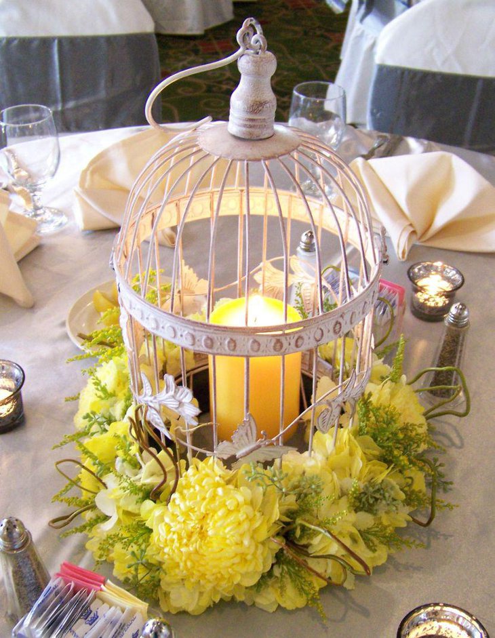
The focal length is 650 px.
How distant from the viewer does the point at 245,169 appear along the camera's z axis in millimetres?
595

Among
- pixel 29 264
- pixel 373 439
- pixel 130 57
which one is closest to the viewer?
pixel 373 439

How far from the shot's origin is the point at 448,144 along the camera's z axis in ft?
6.98

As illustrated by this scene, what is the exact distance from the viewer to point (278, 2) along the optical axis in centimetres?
435

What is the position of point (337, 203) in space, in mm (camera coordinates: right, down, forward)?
(158, -202, 1146)

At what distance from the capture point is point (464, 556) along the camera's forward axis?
2.22 feet

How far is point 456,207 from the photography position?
3.65ft

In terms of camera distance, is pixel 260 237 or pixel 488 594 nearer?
pixel 488 594

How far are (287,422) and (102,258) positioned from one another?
49cm

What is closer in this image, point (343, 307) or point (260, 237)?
point (343, 307)

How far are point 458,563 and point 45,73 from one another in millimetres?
1973

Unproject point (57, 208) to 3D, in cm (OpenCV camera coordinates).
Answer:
(-35, -20, 119)

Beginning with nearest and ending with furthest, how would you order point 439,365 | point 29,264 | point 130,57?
point 439,365
point 29,264
point 130,57

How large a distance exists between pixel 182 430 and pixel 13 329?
0.41m

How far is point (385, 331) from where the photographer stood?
36.2 inches

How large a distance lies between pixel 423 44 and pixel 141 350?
160cm

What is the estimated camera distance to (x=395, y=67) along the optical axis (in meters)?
2.00

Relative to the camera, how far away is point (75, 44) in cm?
208

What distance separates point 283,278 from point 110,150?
0.46m

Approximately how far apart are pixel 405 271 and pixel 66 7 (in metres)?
1.55

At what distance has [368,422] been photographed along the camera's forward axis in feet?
2.37

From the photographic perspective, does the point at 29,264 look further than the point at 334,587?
Yes

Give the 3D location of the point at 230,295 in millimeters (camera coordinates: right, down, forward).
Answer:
(-27, -36, 1021)
